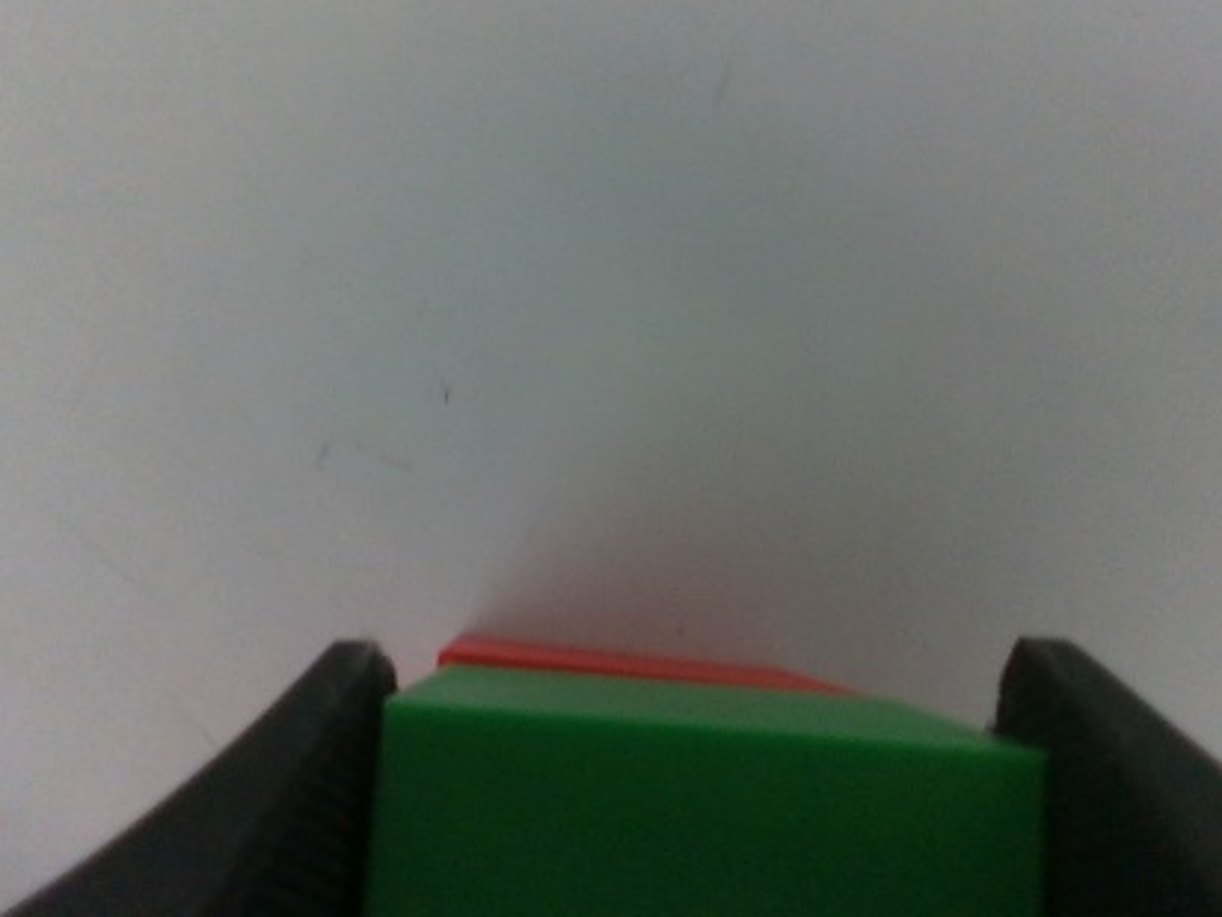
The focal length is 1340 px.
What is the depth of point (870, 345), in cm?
21.0
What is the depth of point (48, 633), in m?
0.190
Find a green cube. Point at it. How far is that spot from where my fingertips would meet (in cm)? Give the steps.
Where the fingertips would meet: at (680, 752), depth ≈ 11.9 cm
Green cube: at (594, 796), depth ≈ 9.9 cm
Forward = object depth - fingertip depth = 9.9 - 11.9 = -2.0 cm
Right of the fingertips ≈ -0.8 cm
Down from the fingertips ≈ -0.2 cm
Total distance = √(forward² + right² + down²) = √((-2.0)² + (-0.8)² + (-0.2)²) = 2.2 cm
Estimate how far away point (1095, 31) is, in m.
0.223
